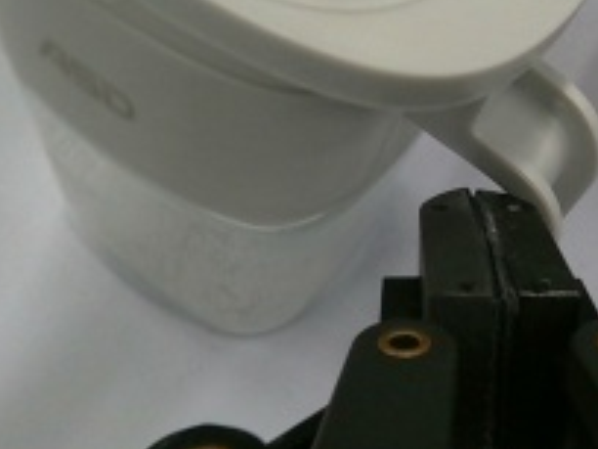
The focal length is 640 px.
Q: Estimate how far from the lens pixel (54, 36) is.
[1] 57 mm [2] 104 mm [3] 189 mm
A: [2]
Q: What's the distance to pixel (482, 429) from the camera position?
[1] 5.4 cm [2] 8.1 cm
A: [2]
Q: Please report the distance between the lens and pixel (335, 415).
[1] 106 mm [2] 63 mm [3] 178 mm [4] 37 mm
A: [2]
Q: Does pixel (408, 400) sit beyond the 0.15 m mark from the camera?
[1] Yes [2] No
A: [2]
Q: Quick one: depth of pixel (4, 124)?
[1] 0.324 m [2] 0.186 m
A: [2]
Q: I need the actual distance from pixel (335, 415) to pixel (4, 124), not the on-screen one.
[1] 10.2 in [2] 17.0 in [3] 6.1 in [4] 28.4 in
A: [3]
